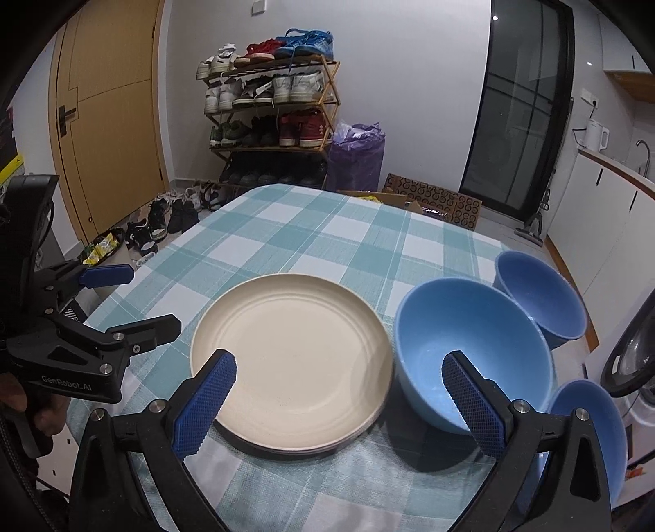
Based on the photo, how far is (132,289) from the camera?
12.05 inches

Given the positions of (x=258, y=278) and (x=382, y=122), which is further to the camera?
(x=382, y=122)

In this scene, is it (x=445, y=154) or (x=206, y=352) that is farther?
(x=445, y=154)

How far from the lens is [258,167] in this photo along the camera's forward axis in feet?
3.915

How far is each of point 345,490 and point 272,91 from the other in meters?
1.231

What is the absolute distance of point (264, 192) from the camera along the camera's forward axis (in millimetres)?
582

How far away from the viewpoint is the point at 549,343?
0.209m

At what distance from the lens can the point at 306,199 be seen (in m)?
0.559

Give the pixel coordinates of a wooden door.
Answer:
(109, 122)

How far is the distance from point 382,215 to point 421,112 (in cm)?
79.2

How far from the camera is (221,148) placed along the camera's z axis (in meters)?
1.059

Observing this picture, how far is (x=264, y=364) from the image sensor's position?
24.5 cm

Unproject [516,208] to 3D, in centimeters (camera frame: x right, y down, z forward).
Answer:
(139.5, -58.5, 155.4)

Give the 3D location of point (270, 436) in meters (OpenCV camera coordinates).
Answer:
(-0.059, 0.133, 0.182)

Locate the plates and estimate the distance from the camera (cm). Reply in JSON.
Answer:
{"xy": [292, 360], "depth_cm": 25.3}

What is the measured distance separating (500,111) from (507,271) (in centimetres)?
167.5

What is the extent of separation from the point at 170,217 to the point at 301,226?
1259 millimetres

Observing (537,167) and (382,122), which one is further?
(537,167)

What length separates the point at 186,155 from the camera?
1527 millimetres
